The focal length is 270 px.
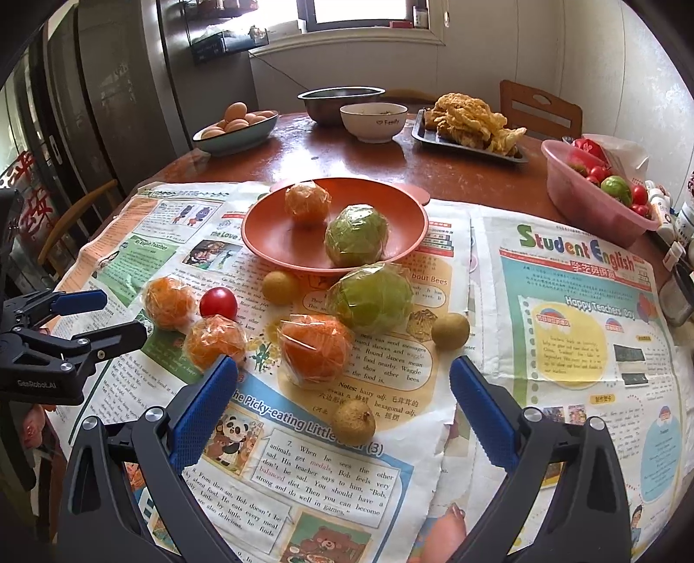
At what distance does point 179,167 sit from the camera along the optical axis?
44.8cm

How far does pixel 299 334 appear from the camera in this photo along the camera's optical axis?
0.428 feet

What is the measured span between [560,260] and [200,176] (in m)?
0.53

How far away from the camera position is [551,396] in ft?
0.41

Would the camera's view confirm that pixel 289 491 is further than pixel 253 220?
No

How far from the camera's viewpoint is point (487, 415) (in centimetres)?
7.4

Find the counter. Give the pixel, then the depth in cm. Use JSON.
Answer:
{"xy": [347, 160], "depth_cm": 35.6}

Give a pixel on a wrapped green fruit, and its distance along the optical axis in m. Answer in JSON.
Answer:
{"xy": [370, 298], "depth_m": 0.145}

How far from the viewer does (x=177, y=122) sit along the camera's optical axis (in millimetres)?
642

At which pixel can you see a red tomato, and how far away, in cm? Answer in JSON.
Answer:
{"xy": [218, 302], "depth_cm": 16.7}

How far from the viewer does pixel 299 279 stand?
202mm

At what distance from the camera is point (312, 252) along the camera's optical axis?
220mm

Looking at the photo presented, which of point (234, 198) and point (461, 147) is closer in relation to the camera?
point (234, 198)

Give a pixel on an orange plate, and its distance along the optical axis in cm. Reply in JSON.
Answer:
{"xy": [269, 234], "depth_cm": 23.2}

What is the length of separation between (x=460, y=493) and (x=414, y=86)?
1.36 metres

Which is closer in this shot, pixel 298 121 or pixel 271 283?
pixel 271 283

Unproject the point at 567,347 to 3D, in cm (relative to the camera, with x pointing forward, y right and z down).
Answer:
(14.4, 16.9, 4.7)

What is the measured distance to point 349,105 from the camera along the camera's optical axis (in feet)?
1.32

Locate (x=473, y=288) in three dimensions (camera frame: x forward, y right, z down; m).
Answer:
(0.188, 0.099, 0.002)

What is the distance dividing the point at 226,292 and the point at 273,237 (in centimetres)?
7.7

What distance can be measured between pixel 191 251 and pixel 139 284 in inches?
2.74
